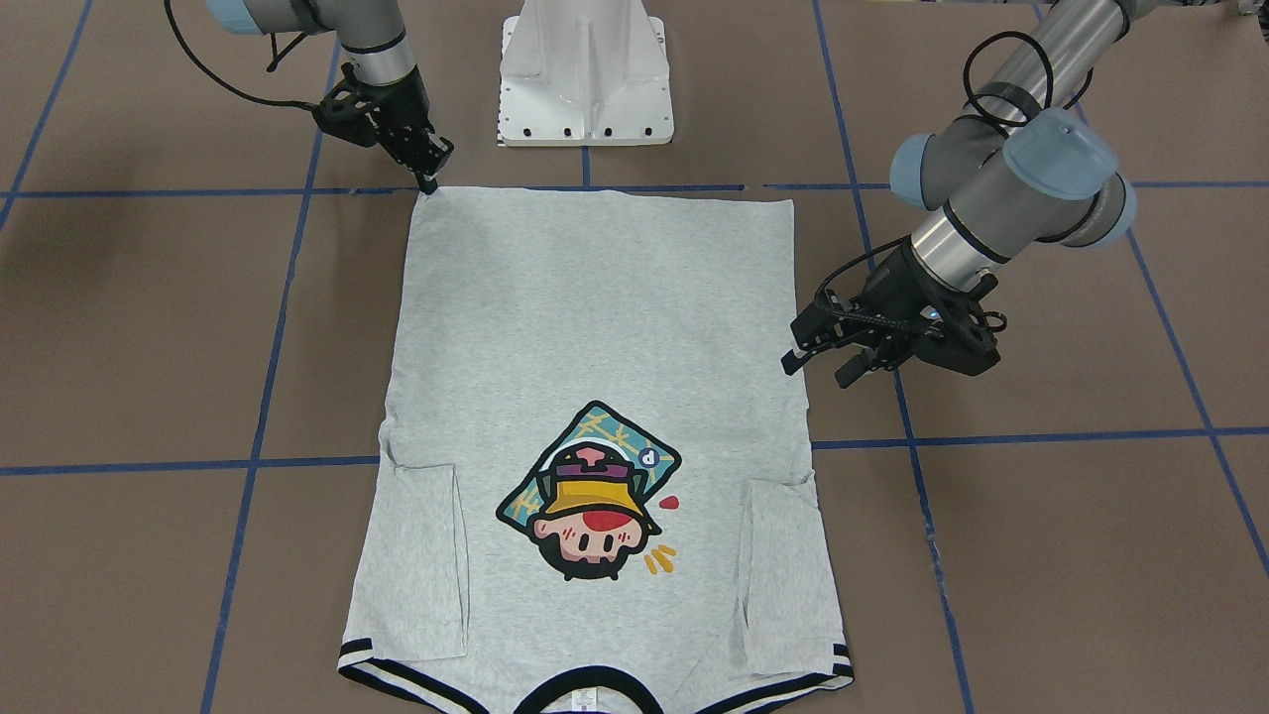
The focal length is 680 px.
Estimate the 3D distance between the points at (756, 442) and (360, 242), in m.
0.60
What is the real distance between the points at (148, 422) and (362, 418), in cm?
25.2
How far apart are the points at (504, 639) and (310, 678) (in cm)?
20.3
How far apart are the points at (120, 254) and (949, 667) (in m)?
1.15
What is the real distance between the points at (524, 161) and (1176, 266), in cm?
96.2
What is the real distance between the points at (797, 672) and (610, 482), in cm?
29.0
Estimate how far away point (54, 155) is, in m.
0.97
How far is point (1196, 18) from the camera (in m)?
1.21
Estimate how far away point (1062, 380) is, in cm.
90.4
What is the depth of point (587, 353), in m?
0.88
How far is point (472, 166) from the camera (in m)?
1.01
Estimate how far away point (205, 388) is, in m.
0.85
